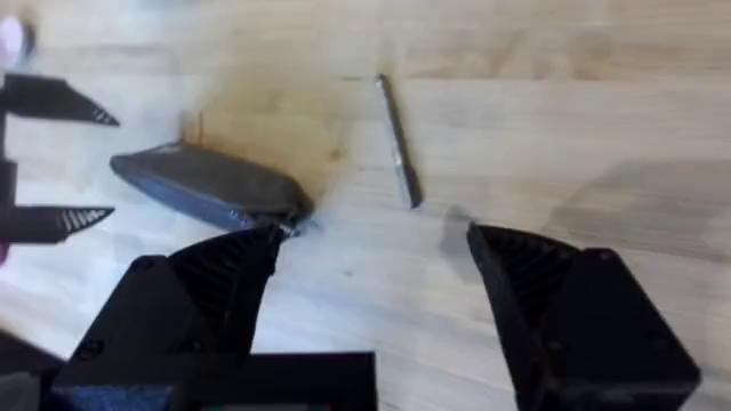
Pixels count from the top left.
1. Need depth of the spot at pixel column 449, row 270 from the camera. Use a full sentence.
The spot at pixel column 449, row 270 is at a depth of 405 mm.
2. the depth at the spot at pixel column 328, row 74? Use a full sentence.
From the look of it, the spot at pixel column 328, row 74 is 464 mm from the camera.
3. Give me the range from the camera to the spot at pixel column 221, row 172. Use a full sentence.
The distance between the lens and the spot at pixel column 221, row 172 is 460 mm.
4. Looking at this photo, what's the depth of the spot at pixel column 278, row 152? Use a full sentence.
The spot at pixel column 278, row 152 lies at roughly 491 mm from the camera.
